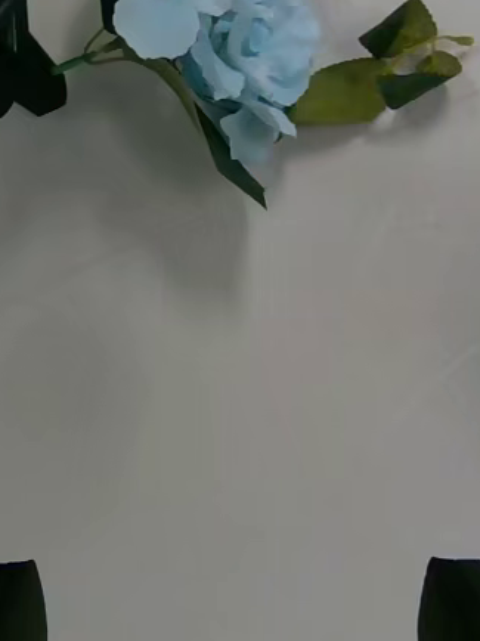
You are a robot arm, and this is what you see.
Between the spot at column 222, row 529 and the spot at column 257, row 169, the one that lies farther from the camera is the spot at column 257, row 169.
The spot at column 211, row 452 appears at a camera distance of 261 mm.
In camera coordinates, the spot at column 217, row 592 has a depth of 246 mm.
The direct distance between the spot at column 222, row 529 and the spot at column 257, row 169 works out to 173 mm.
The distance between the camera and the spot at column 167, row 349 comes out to 275 mm.
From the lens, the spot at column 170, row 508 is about 256 mm away.
